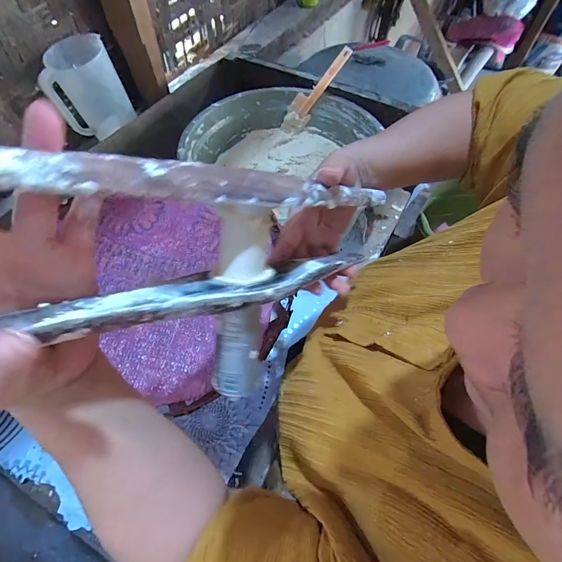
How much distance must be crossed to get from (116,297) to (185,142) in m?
0.577

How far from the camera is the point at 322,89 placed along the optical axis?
2.417 ft

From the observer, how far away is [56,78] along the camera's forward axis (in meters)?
0.616

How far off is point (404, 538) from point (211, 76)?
89.8 centimetres

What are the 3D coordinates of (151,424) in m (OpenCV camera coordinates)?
(-0.094, 0.104, 0.241)

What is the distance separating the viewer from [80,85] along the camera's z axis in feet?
2.100

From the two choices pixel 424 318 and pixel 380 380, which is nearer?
pixel 380 380

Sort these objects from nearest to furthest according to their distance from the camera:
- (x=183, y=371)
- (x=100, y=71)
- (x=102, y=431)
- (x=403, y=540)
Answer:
1. (x=403, y=540)
2. (x=102, y=431)
3. (x=183, y=371)
4. (x=100, y=71)

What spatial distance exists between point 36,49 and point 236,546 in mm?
824

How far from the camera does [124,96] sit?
704mm

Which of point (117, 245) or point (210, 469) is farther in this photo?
point (210, 469)

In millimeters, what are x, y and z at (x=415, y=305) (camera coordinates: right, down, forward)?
(111, 20, 276)

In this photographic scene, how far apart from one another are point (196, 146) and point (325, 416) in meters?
0.631

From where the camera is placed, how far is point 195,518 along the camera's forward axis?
0.748ft

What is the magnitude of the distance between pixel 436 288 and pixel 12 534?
1.732ft

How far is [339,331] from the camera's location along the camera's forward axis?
328 mm

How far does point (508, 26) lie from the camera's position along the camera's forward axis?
184.3 cm

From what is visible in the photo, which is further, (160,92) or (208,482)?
(160,92)

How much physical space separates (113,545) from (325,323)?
25.0 centimetres

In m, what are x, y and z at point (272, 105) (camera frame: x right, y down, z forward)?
(-0.020, -0.413, 0.788)

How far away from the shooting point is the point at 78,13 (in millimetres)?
638

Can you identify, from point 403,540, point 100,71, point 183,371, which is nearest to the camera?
point 403,540

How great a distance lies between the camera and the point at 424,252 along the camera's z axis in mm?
314
